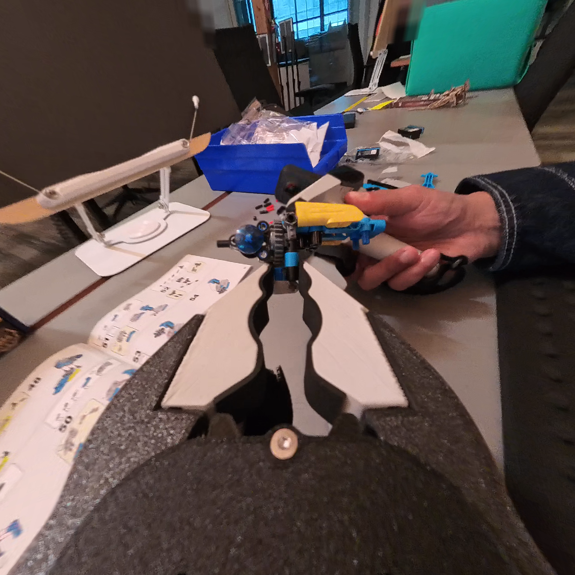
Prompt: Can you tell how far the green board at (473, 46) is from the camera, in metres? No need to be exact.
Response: 0.88 metres

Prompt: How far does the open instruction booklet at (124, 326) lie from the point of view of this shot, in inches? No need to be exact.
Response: 11 inches

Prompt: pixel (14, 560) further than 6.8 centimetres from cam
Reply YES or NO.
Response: YES

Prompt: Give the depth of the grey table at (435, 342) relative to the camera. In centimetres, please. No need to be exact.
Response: 23 centimetres

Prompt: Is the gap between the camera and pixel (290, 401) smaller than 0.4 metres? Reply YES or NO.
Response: YES

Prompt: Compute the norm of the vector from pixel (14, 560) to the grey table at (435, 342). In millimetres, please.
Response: 351 millimetres

